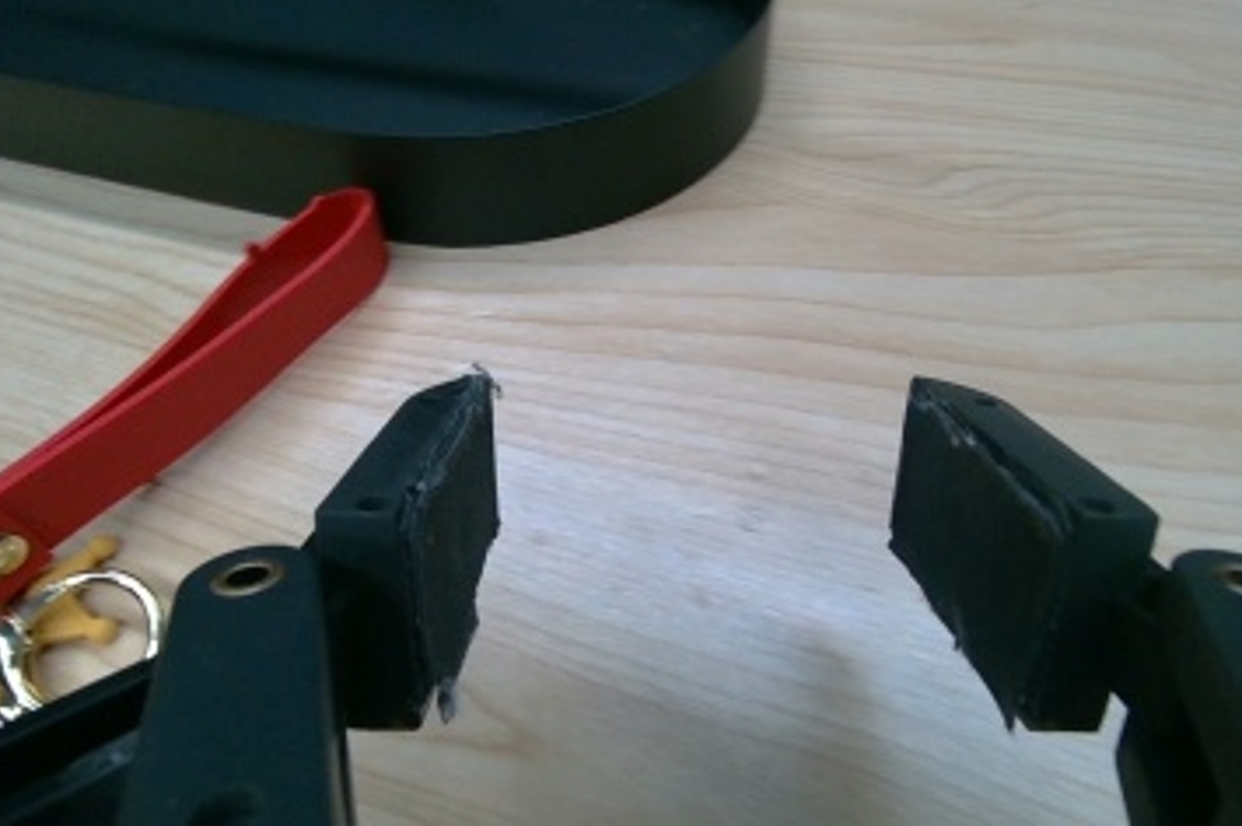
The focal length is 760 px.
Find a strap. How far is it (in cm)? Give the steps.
Position in the image: (194, 397)
Edges: (116, 385), (176, 458)
Apparent span = √((176 - 116)² + (458 - 385)²) = 94 px
Physical span ≈ 1.6 cm
Distance = focal length × physical span / apparent span = 760 × 1.6 / 94 = 12.9 cm
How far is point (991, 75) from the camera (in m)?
0.217
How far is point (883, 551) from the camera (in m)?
0.130
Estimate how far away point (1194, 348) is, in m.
0.154
